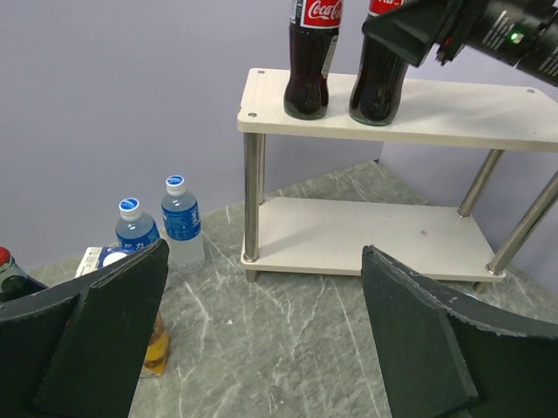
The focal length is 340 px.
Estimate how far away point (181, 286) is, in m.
0.654
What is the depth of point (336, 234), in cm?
69.3
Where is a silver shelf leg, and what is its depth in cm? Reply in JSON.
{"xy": [255, 141], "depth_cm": 46.8}
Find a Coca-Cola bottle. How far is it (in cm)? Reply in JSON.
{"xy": [315, 17], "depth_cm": 36.7}
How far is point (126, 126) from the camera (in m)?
0.608
